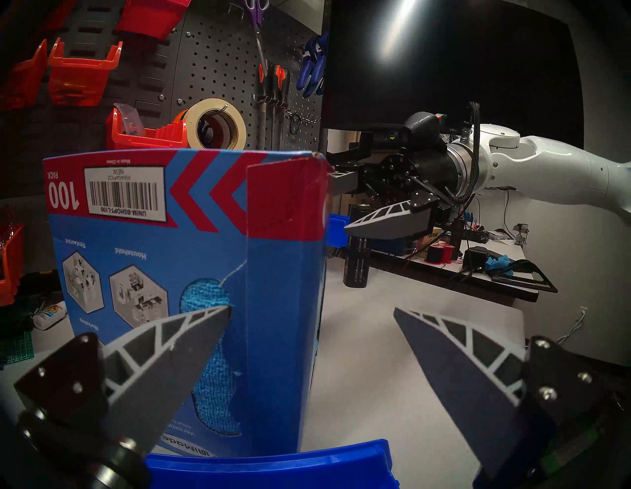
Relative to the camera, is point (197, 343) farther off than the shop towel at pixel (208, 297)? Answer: No.
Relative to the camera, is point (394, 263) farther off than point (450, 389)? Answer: Yes.
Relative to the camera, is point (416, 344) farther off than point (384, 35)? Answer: No.
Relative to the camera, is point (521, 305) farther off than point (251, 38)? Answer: Yes.
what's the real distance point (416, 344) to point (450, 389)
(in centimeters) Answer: Approx. 2 centimeters.
